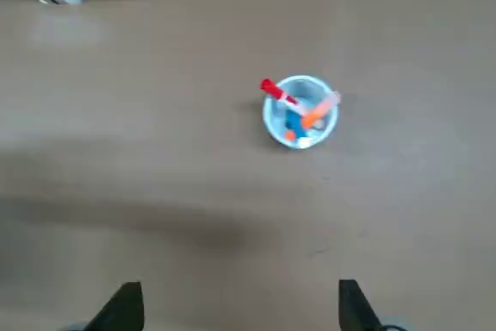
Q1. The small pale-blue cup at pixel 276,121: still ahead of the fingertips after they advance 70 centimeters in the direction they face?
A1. no

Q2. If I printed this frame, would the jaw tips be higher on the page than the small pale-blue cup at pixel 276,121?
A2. no

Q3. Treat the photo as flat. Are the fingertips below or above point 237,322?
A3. above

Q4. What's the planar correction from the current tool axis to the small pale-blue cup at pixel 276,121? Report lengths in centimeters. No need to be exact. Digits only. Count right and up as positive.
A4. 3, 8

